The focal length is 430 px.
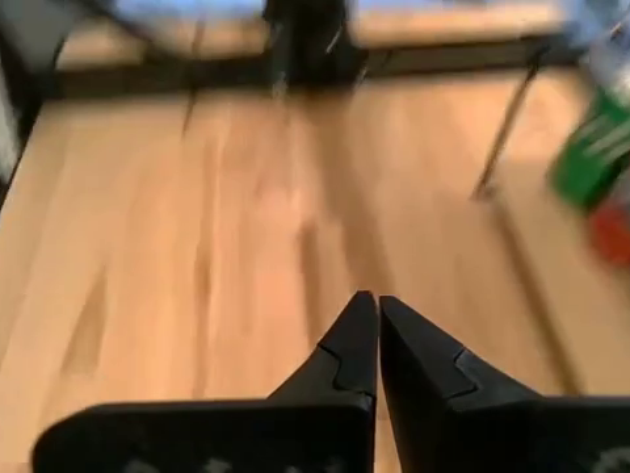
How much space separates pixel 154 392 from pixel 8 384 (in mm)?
124

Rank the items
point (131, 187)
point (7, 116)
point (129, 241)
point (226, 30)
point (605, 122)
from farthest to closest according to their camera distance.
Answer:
point (226, 30)
point (7, 116)
point (131, 187)
point (129, 241)
point (605, 122)

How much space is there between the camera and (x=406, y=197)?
46.5 centimetres

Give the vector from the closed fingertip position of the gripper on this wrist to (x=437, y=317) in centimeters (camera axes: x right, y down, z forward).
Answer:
(9.6, 5.6, 27.8)

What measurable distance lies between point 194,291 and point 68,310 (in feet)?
0.380

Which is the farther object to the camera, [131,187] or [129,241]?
[131,187]

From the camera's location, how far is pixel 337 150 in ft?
1.668

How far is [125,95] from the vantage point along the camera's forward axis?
0.569 metres

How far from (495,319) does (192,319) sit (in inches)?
11.02

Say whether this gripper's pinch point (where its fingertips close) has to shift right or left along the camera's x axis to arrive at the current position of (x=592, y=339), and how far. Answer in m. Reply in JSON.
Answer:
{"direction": "right", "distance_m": 0.204}

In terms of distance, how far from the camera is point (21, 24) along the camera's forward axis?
0.587m

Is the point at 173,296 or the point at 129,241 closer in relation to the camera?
the point at 173,296

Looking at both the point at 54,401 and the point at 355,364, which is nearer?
the point at 355,364

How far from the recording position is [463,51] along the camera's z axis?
23.19 inches

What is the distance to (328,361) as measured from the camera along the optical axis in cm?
6.8

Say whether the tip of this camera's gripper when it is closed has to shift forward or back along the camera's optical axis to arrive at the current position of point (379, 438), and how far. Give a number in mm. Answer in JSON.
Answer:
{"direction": "forward", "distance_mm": 225}

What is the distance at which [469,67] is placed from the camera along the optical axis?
0.576 metres

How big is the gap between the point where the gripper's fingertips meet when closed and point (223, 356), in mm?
299

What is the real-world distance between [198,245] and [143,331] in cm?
9.9

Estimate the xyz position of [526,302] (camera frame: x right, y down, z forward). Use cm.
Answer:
(20.2, 6.3, 38.8)

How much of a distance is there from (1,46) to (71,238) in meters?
0.247

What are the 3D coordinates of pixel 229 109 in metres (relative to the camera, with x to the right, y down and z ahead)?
(-0.110, -0.164, 0.558)

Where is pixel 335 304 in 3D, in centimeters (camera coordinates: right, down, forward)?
(2.0, 6.4, 39.9)

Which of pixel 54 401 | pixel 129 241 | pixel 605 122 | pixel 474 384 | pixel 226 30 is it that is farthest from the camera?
pixel 226 30

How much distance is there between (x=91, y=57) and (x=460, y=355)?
687 millimetres

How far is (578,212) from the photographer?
380mm

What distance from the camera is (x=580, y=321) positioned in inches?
13.02
